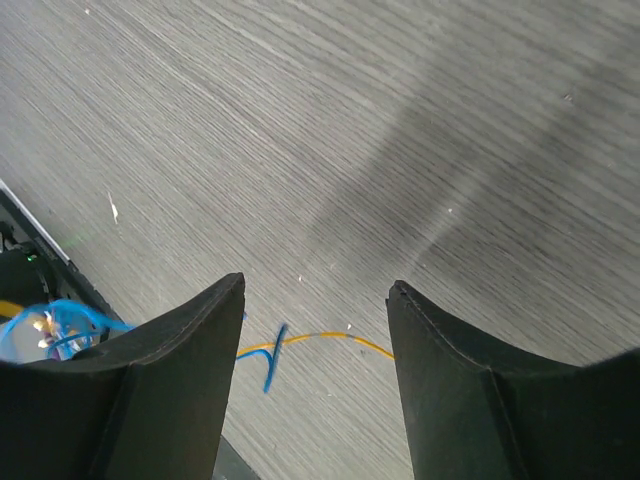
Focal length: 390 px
**I'd like to know the distance between the surface at [224, 65] and the surface at [121, 407]. (in mm) No need to be exact. Digits only.**
167

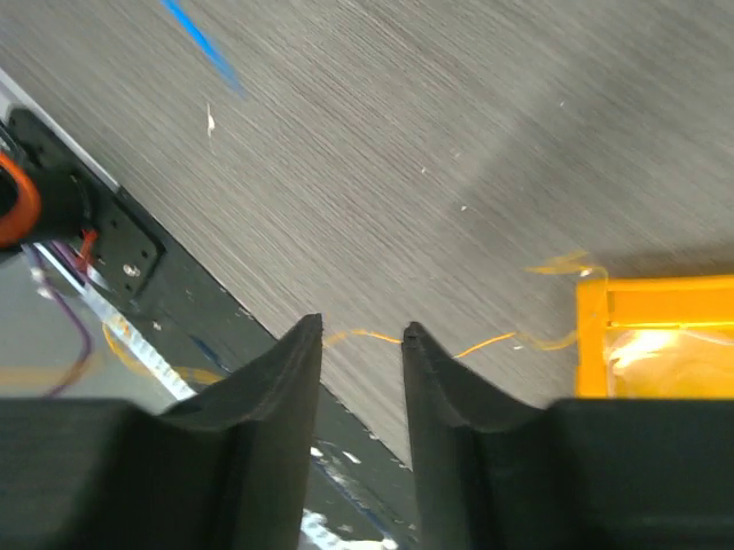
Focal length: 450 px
**I'd like to know the distance between the surface at [189, 84] and the surface at [497, 187]. (in mm) No need to be exact. Digits only.**
237

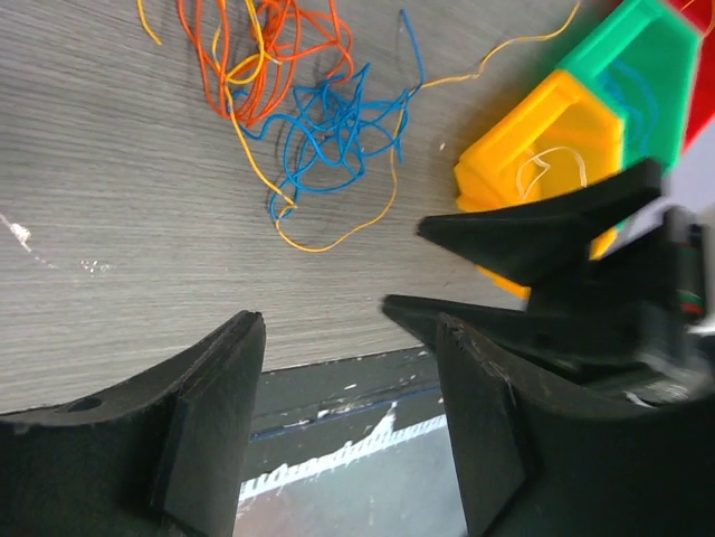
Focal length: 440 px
**I'd like to know the distance between the surface at [270, 332] and the surface at [451, 67]. (in mm) No need to be exact. Digits only.**
233

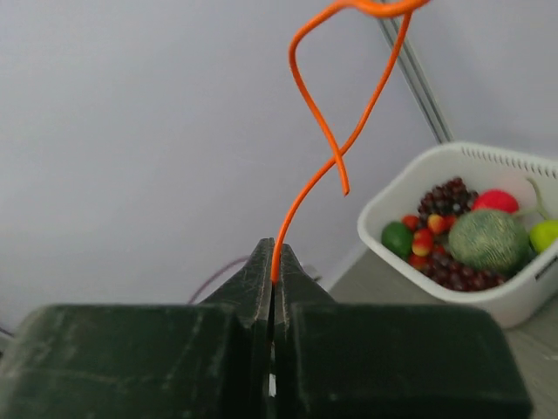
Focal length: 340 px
**I'd like to know the distance between the surface at [506, 305] and the surface at [107, 176]. (in mm) No need to be exact. Digits only.**
708

